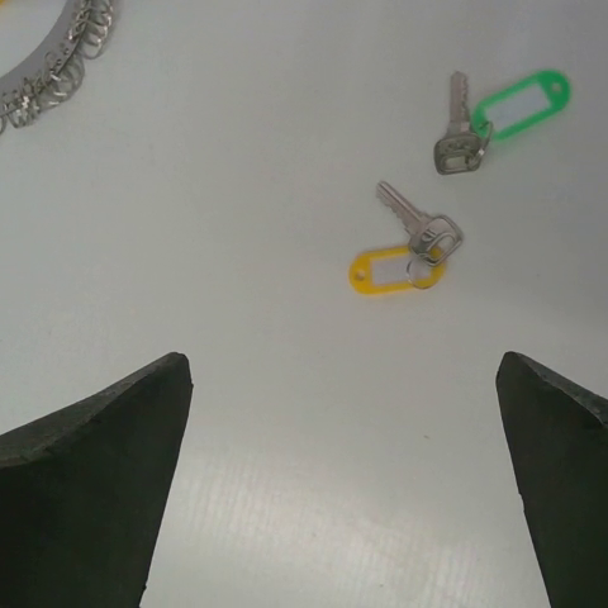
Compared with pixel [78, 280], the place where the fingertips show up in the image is lower.
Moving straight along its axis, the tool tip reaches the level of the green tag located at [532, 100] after 160 mm.
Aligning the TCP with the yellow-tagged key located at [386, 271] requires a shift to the right.
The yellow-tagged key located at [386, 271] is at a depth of 277 mm.
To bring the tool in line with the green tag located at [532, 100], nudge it right.
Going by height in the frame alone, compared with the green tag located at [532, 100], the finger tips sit lower.
